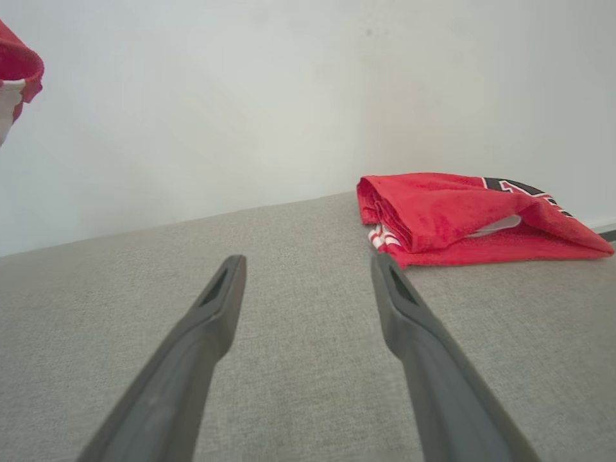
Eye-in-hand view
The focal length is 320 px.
the spot at (45, 385) camera distance: 0.200 meters
foreground pick, the spot at (575, 194) vs the spot at (588, 81): The spot at (588, 81)
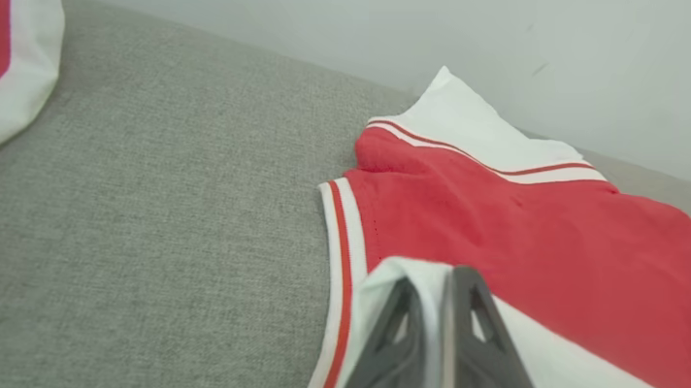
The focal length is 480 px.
the spot at (354, 120) camera distance: 0.283 meters
foreground pick, the spot at (331, 50) vs the spot at (93, 339): The spot at (93, 339)
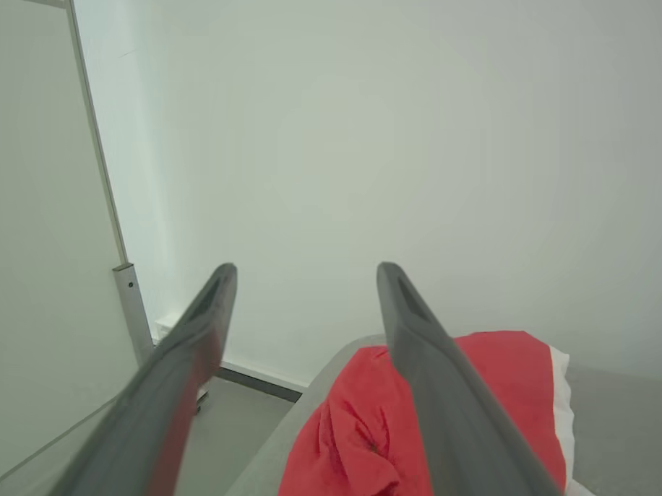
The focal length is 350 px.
the spot at (89, 314) camera distance: 0.705 meters
foreground pick, the spot at (652, 197) vs the spot at (443, 286): The spot at (652, 197)
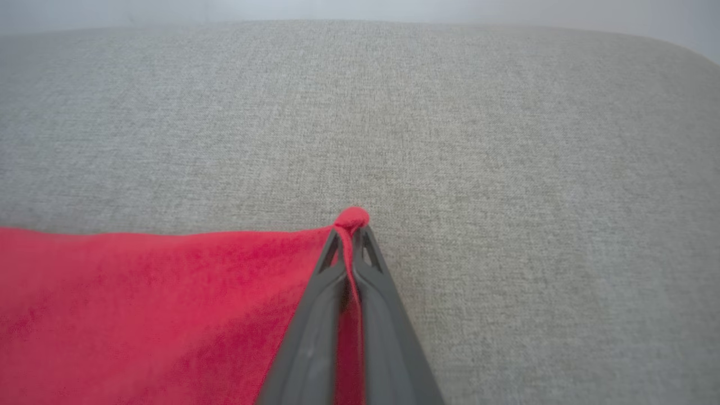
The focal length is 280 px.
the spot at (644, 383) camera distance: 0.086 meters
foreground pick, the spot at (621, 58) vs the spot at (178, 135): The spot at (178, 135)
